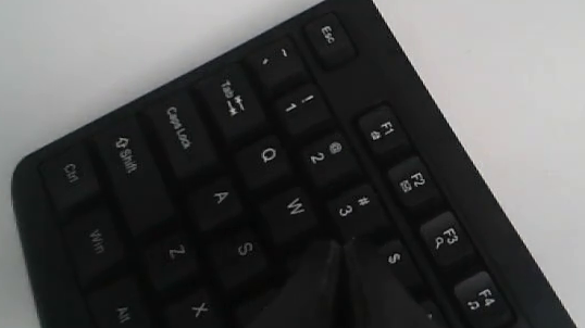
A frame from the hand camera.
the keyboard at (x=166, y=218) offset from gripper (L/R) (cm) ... 5 to the left
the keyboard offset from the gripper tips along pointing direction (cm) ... 5
